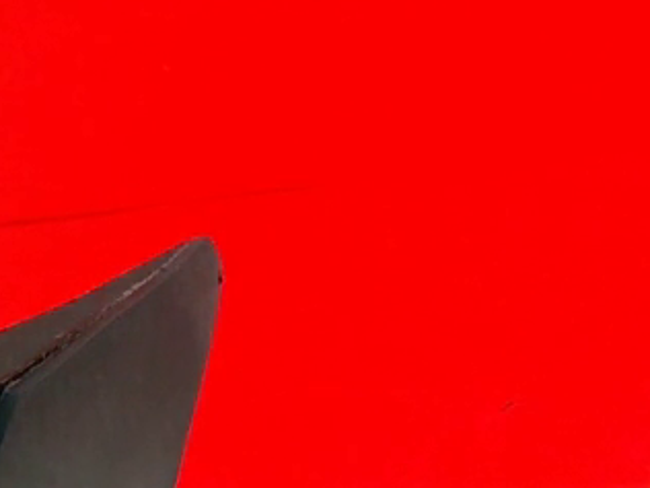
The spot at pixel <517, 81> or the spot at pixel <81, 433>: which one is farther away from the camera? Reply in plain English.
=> The farther one is the spot at pixel <517, 81>.
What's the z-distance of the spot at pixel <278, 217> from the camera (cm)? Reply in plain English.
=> 27 centimetres, roughly.
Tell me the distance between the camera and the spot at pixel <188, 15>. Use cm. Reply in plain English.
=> Roughly 25 centimetres.
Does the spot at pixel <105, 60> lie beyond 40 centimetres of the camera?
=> no
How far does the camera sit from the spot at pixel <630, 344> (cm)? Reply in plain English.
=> I'd say 28 centimetres.
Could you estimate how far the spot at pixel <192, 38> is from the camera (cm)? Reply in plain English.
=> Depth: 26 centimetres.
